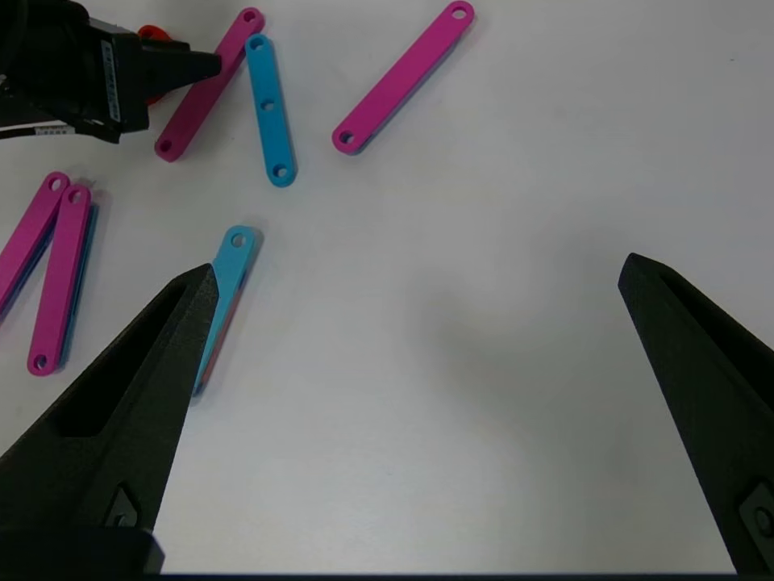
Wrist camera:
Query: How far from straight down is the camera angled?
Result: about 16 degrees
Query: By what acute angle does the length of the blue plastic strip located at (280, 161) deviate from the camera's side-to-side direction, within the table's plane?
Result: about 78 degrees
